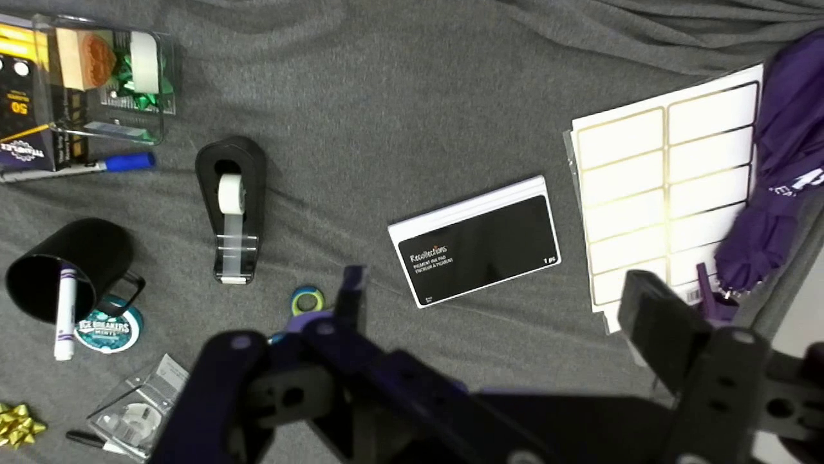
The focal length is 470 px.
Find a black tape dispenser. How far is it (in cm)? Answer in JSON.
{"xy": [253, 160], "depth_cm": 48.7}
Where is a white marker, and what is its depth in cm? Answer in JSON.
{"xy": [65, 312], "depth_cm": 47.4}
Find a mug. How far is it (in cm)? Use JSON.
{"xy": [103, 249], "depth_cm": 50.5}
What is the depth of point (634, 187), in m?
0.587
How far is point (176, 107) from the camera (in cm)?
49.9
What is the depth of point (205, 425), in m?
0.083
